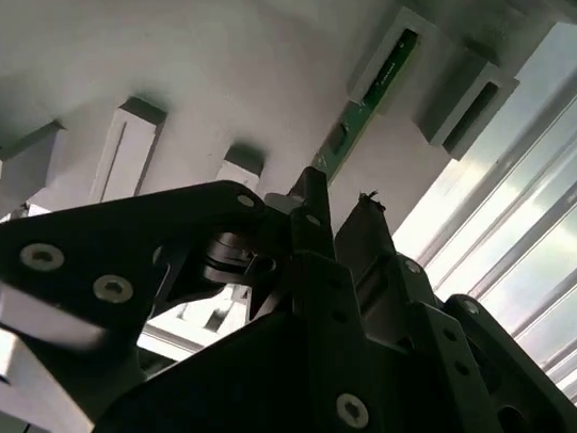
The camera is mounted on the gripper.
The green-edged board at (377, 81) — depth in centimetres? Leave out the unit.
15.4

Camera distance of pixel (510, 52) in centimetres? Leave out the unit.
16.3

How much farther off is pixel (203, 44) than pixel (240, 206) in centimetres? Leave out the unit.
6.1

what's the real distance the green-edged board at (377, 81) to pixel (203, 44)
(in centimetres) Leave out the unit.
7.0

